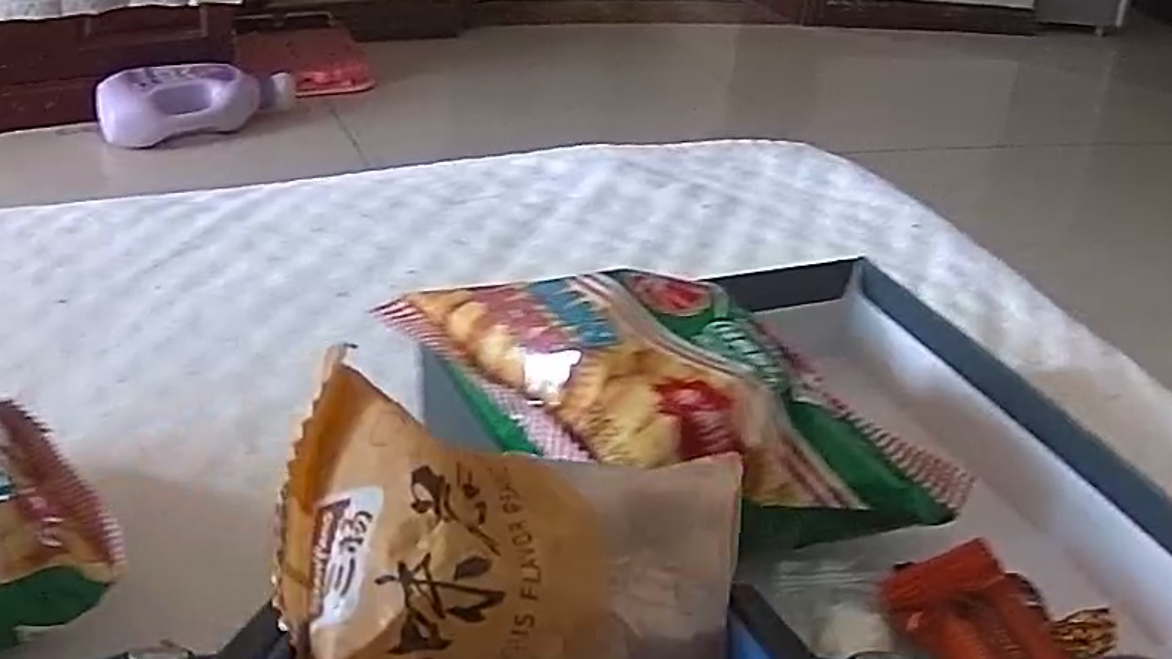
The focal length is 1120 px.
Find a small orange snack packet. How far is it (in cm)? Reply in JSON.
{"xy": [505, 619], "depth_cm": 12.0}
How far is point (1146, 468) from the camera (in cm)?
36.8
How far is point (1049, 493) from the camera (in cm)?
32.6
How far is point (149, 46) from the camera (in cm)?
179.6
